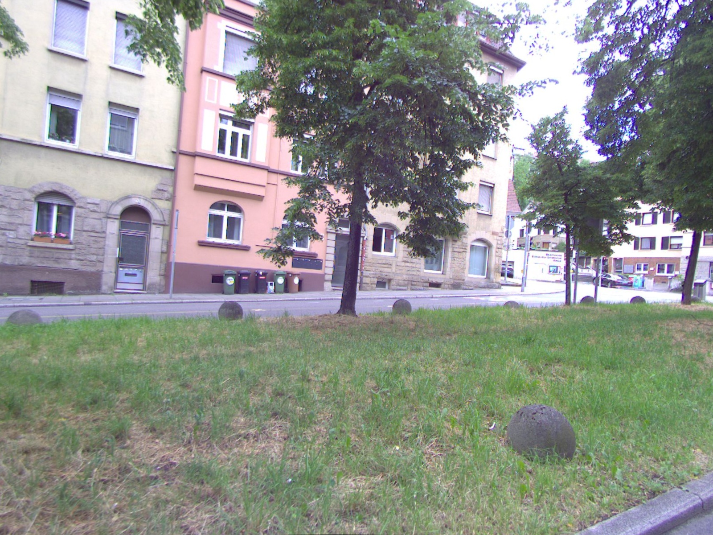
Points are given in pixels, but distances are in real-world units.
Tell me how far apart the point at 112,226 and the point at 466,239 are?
58.9ft

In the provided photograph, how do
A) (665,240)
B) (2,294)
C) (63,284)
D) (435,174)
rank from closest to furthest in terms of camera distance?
(435,174), (2,294), (63,284), (665,240)

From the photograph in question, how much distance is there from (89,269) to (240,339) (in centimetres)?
1202

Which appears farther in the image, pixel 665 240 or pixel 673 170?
pixel 665 240

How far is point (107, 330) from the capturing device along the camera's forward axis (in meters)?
6.06

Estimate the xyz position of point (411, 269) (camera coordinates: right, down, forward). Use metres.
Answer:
(2.89, 0.08, 23.17)

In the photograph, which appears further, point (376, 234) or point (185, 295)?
point (376, 234)

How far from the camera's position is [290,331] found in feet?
21.3

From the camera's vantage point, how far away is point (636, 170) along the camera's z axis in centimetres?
1767

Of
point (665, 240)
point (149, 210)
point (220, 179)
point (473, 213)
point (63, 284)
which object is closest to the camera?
point (63, 284)

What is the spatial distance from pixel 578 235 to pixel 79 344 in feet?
44.0

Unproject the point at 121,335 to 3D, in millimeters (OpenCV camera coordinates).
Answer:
(-3210, 887, 5842)

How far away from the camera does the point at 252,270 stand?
1827 cm

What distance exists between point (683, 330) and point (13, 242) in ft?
61.0

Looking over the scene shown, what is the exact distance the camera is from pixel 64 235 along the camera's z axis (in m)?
14.8

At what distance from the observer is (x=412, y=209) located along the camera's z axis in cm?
972

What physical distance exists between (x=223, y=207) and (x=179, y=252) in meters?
2.50

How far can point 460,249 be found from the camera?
987 inches

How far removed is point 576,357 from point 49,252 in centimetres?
1599

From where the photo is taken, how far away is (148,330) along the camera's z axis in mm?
6331

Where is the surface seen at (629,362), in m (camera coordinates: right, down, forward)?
(3.63, 1.22, 6.00)

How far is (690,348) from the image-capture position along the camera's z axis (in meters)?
7.49

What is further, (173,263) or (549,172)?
(173,263)
